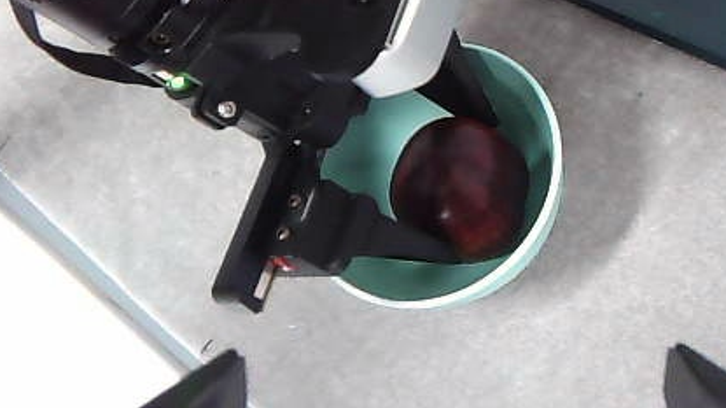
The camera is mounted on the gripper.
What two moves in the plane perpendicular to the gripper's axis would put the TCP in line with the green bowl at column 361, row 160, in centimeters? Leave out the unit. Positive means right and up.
-4.4, -5.0
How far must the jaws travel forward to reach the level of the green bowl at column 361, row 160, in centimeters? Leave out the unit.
24.1
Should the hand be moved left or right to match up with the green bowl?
left
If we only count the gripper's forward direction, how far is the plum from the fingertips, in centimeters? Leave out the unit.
19.2
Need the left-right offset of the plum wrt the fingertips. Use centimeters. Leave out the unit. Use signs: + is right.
0.3
